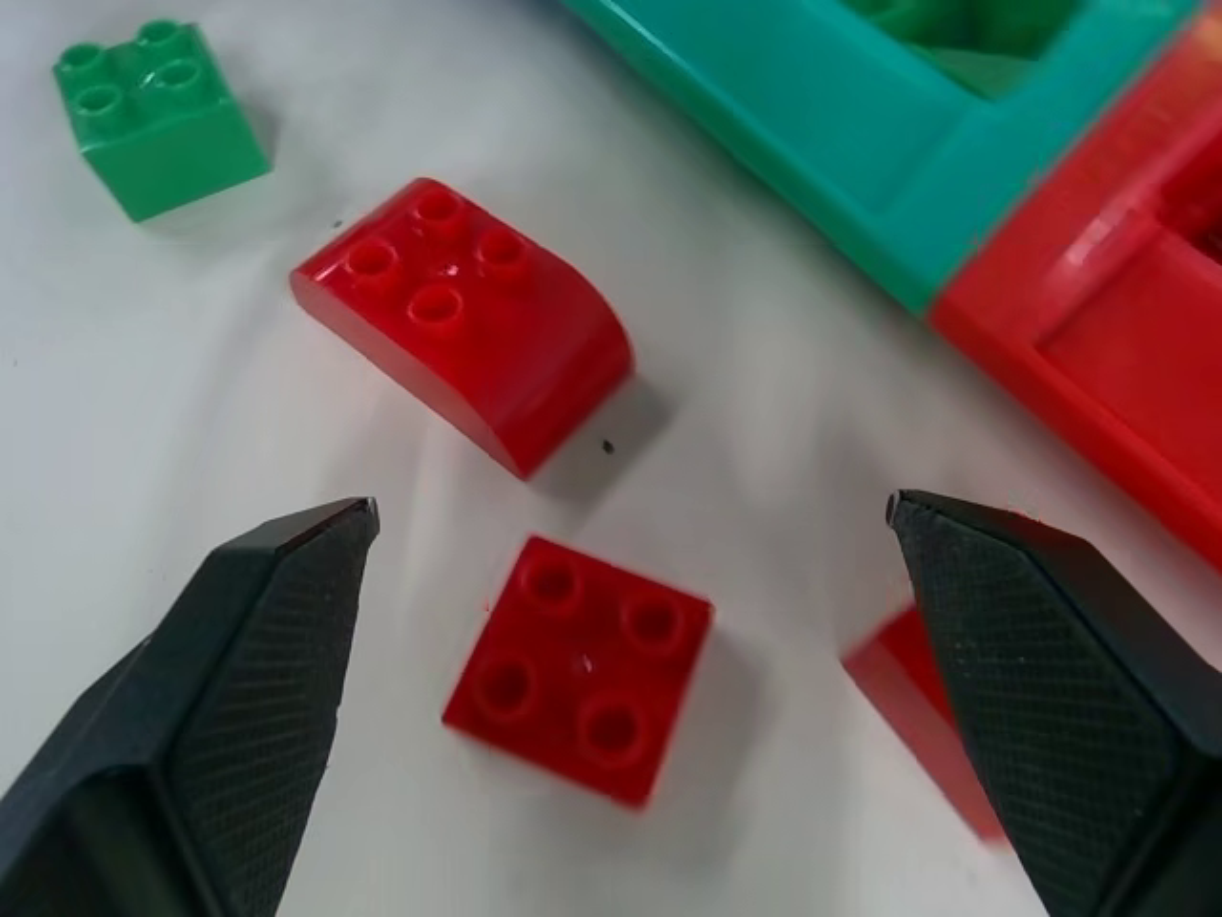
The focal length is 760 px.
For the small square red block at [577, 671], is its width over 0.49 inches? yes
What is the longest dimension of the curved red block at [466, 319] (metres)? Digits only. 0.057
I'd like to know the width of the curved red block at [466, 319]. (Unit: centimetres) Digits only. 3.4
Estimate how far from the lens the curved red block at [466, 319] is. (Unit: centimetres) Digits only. 12.9
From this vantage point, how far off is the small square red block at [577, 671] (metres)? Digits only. 0.108
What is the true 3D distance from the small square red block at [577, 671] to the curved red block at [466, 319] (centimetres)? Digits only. 6.1
